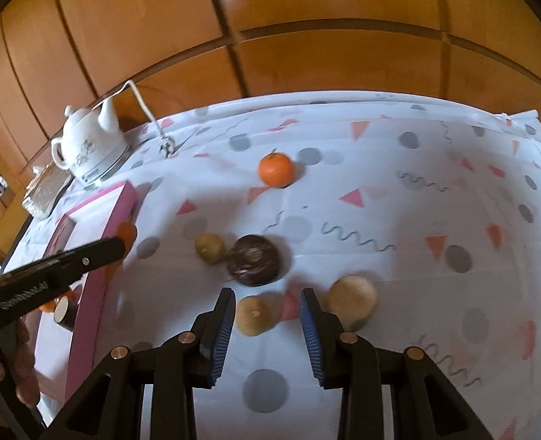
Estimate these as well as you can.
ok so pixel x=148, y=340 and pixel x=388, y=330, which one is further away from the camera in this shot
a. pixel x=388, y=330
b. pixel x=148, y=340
b. pixel x=148, y=340

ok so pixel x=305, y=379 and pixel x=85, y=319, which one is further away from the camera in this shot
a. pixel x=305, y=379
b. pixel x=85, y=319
b. pixel x=85, y=319

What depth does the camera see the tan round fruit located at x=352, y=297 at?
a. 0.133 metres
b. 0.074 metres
a. 0.133 metres

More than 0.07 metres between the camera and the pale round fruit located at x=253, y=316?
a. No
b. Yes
b. Yes

